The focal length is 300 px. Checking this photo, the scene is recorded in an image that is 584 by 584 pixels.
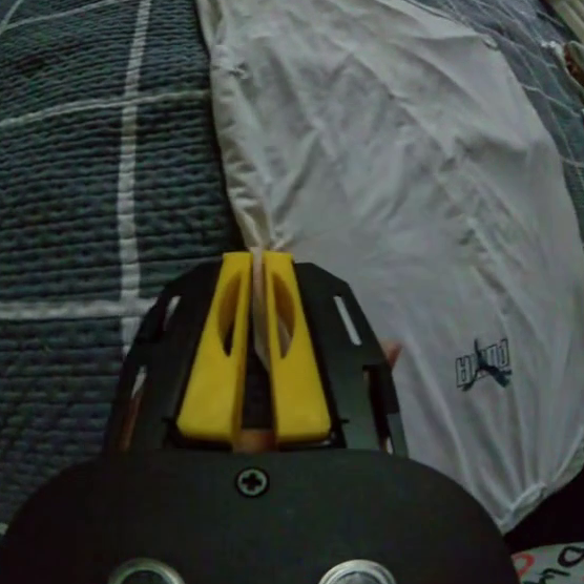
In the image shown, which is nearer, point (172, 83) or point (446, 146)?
point (172, 83)

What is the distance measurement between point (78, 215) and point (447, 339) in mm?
327

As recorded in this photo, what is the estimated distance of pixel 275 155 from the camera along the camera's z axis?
226 mm

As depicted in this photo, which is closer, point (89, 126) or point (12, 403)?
point (12, 403)

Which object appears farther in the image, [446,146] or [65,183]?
[446,146]

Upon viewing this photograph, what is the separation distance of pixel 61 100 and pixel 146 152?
0.115 m

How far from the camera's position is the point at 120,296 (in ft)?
0.600

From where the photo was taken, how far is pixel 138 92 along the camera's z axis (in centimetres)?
20.1

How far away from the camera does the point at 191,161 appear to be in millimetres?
210

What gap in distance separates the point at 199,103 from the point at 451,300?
29.1 cm

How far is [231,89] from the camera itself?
21.8 cm

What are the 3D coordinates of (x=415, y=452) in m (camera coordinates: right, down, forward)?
(0.108, 0.138, 0.228)

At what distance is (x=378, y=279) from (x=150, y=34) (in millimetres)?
336

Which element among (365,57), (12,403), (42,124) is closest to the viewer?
(12,403)

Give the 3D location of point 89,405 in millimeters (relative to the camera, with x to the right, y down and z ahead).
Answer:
(-134, 82, 165)

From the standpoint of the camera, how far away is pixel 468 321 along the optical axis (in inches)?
10.48

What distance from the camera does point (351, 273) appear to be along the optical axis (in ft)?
0.758

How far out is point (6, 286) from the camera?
0.509ft

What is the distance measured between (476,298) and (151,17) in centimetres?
46.4

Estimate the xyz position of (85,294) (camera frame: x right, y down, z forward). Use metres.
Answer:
(-0.143, 0.005, 0.175)

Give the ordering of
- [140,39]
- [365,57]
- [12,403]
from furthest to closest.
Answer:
[365,57] > [140,39] > [12,403]

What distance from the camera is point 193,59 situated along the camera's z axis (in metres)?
0.218

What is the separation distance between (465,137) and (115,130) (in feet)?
1.302
